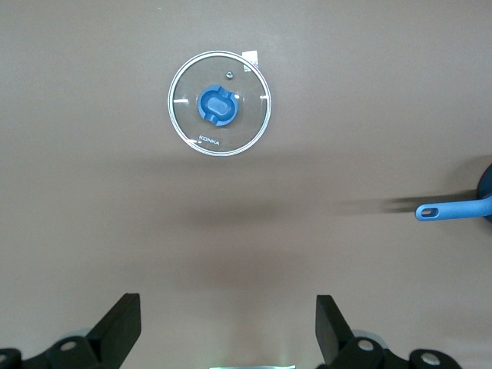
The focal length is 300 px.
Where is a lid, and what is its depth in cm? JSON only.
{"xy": [221, 114], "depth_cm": 45.3}
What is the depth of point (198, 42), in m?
0.469
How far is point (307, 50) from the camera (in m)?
0.479
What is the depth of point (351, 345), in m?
0.105
